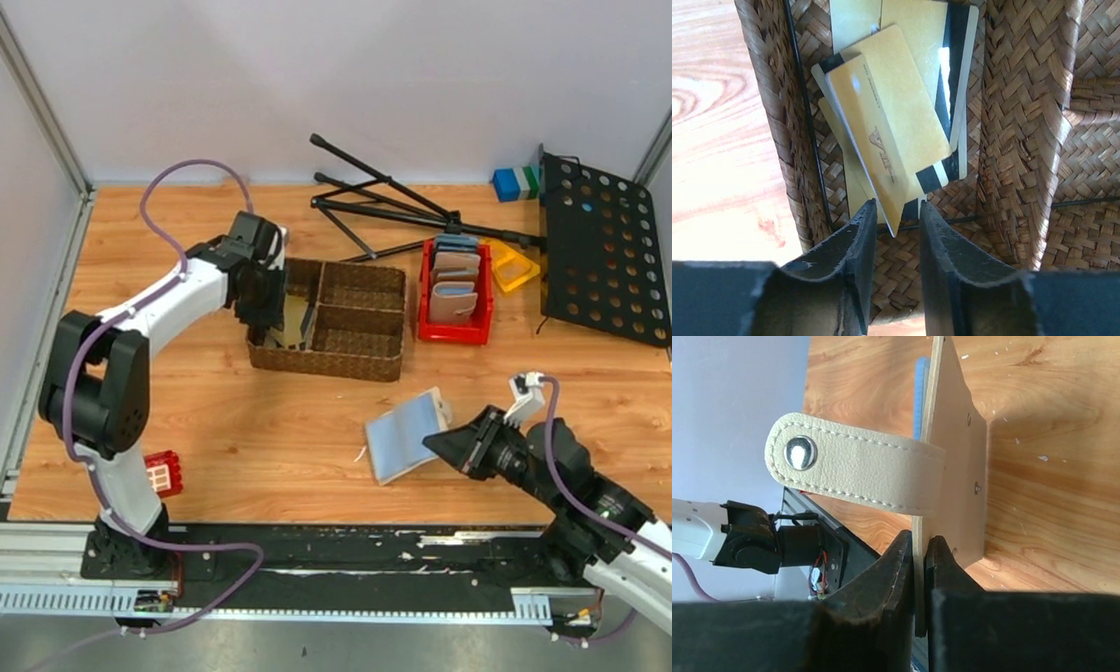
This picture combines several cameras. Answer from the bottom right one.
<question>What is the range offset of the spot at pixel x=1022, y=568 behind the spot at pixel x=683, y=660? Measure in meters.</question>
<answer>0.192</answer>
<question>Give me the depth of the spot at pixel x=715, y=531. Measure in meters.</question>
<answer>0.450</answer>
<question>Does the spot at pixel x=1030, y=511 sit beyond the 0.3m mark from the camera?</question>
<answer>No.</answer>
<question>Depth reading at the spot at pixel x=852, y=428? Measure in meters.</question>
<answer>0.099</answer>
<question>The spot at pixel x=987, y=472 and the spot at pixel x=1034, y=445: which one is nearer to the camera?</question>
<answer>spot at pixel x=1034, y=445</answer>
